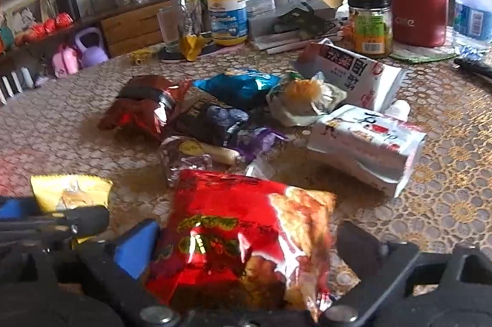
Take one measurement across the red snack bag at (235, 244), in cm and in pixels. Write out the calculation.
Physical size ≈ 7.4 cm
Edges: (159, 237), (328, 253)
Size in the image = sqrt((328 - 159)^2 + (253 - 237)^2) = 170 px
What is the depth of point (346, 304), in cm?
6.1
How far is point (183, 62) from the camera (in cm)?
46.8
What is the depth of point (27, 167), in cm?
29.0
